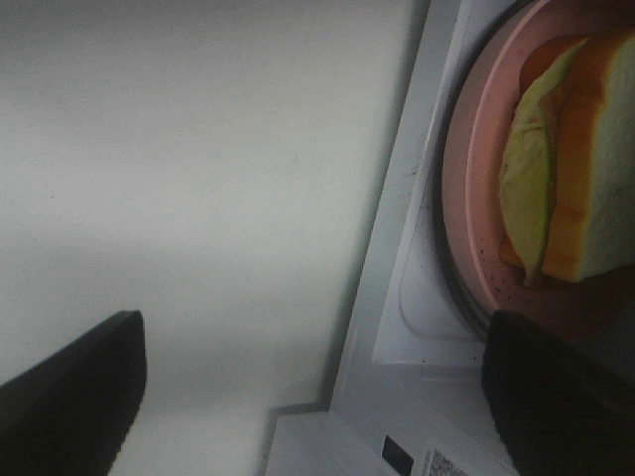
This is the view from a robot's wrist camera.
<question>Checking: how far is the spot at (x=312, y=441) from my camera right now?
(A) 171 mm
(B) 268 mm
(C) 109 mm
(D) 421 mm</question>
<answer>(B) 268 mm</answer>
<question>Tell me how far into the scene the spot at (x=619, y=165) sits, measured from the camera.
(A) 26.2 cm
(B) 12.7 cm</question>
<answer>(A) 26.2 cm</answer>
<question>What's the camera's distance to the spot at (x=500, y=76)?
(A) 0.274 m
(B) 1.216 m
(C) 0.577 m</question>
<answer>(A) 0.274 m</answer>
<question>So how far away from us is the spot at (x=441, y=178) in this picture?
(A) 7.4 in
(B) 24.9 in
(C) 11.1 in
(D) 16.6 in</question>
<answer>(C) 11.1 in</answer>
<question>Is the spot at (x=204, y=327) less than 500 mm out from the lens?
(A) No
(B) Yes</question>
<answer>(B) Yes</answer>
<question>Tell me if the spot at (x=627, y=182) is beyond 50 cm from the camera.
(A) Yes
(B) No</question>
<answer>(B) No</answer>
